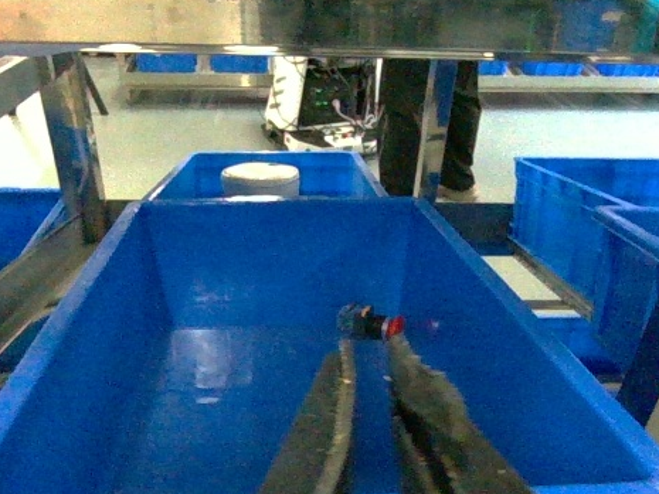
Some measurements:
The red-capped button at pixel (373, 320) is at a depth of 27.8 in.
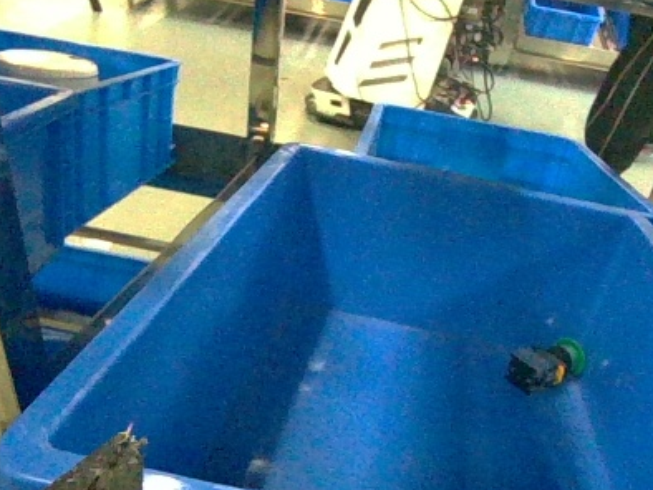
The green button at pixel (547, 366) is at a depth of 24.0 in.
